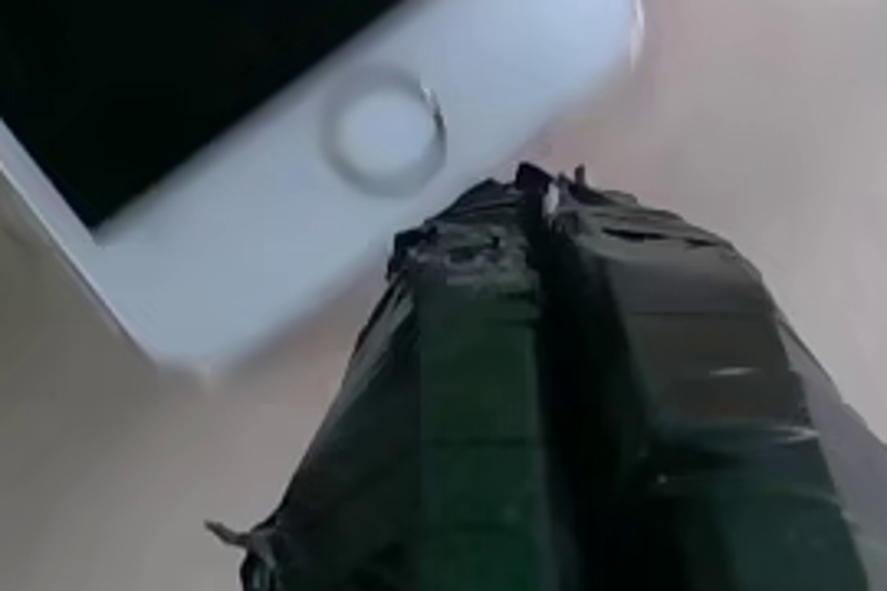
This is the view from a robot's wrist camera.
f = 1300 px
Could you estimate how far the round home button seen at x=389, y=139 is from the camera?
=> approx. 112 millimetres
From the white smartphone seen at x=313, y=18, how far is the round home button seen at x=389, y=139?
=> approx. 13 millimetres
How wide is the round home button seen at x=389, y=139, for grasping purposes?
=> approx. 10 millimetres
